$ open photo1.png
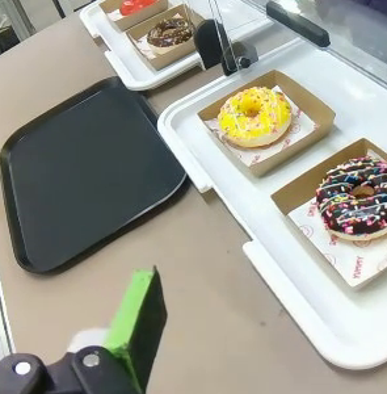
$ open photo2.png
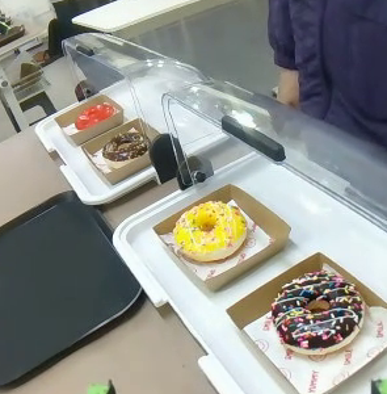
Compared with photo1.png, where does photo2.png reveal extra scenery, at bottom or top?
top
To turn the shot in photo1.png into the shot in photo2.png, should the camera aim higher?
yes
